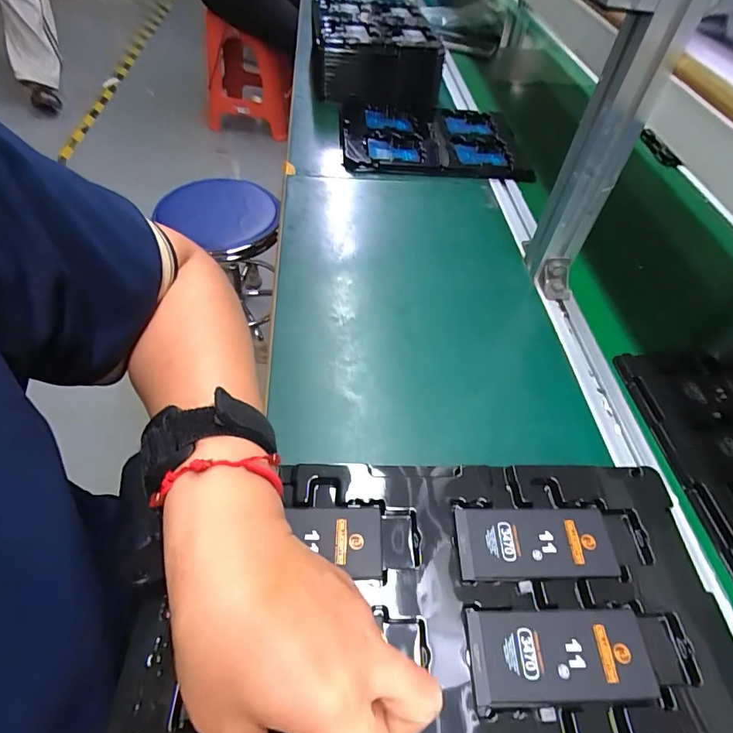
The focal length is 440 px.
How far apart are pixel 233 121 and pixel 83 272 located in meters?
2.131

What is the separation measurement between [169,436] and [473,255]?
40.9 cm

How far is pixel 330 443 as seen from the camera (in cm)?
37.0

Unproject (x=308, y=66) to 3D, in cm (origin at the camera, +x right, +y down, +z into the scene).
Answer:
(-10.7, -56.2, 84.7)

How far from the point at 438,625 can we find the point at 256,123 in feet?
7.656

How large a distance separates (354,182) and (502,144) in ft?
0.856

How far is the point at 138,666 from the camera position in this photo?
223 millimetres

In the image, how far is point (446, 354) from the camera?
1.433 feet

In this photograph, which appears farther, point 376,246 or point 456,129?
point 456,129

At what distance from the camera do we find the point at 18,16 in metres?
1.802

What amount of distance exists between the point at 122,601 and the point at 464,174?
2.125 feet

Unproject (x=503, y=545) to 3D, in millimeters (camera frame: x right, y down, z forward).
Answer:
(87, 113, 273)

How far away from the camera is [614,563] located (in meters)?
0.267

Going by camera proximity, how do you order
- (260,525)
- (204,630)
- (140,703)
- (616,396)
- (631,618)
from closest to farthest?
(204,630) → (260,525) → (140,703) → (631,618) → (616,396)

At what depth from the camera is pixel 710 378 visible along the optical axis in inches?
16.66

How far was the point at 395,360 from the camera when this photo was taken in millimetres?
429

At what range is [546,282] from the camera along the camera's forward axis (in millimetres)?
507

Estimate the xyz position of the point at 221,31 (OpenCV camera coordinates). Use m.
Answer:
(-0.610, -1.421, 1.933)

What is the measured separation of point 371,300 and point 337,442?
0.568 ft

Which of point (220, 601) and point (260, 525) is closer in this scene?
point (220, 601)

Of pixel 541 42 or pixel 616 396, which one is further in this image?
pixel 541 42

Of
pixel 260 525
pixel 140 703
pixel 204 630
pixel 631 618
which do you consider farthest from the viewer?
pixel 631 618

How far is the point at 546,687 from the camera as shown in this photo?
0.743 feet
